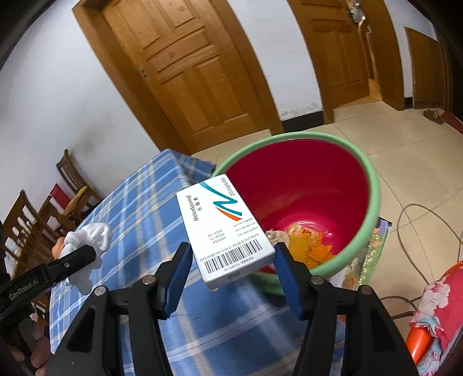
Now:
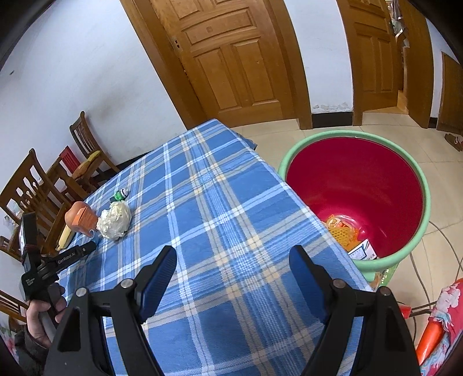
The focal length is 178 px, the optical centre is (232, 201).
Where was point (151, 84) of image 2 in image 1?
[125, 116]
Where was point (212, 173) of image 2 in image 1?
[151, 203]
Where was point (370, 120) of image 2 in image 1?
[343, 115]
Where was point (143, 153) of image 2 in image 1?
hidden
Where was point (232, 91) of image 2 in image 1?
[202, 112]
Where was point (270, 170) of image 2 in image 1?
hidden
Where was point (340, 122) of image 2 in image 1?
[311, 124]
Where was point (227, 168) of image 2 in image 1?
[161, 197]
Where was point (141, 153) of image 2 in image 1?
hidden
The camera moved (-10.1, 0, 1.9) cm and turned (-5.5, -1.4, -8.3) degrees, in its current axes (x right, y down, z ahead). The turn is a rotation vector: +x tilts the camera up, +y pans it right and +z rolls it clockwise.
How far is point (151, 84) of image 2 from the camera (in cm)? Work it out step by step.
Same point in image 1: (125, 116)
Lens distortion: too large to triangulate
Depth ≈ 102.9 cm
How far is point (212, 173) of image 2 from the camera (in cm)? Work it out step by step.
Same point in image 1: (151, 203)
Lens distortion: too large to triangulate
Depth ≈ 26.6 cm
